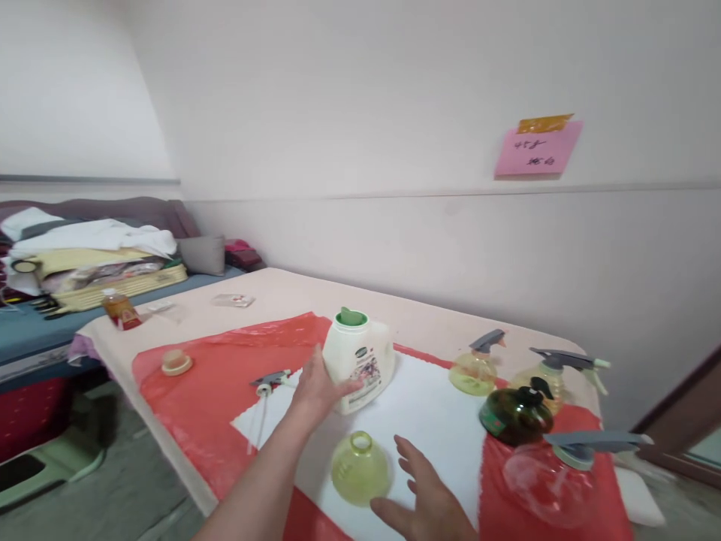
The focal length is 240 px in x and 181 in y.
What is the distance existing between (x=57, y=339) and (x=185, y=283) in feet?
1.648

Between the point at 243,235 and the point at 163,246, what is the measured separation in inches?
17.58

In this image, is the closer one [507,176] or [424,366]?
[424,366]

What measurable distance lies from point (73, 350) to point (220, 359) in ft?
2.250

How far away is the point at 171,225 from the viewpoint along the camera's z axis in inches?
54.15

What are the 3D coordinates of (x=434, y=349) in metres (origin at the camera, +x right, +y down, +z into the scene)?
(0.186, 0.276, 0.662)

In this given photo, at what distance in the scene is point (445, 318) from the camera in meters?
0.805

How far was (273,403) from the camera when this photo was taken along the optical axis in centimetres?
45.4

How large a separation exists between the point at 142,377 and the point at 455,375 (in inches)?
27.84

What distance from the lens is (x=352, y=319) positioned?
37.7cm

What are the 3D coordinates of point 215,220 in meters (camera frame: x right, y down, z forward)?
(-0.912, -0.423, 1.363)

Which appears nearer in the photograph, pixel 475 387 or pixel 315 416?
pixel 315 416

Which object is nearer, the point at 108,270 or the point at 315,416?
the point at 315,416

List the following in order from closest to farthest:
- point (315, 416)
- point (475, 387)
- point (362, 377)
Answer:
point (315, 416) → point (362, 377) → point (475, 387)

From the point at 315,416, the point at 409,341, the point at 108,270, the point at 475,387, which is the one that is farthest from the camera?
the point at 108,270

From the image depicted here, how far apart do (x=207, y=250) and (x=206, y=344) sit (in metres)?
0.785

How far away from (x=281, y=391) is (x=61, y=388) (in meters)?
0.810

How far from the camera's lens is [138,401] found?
1.510ft

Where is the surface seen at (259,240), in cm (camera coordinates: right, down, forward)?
(-60.9, -24.5, 134.4)

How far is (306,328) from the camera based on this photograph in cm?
70.8

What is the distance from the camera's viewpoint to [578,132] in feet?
2.055

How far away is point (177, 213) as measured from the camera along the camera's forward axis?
134.9cm

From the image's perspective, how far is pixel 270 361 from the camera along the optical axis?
566 mm
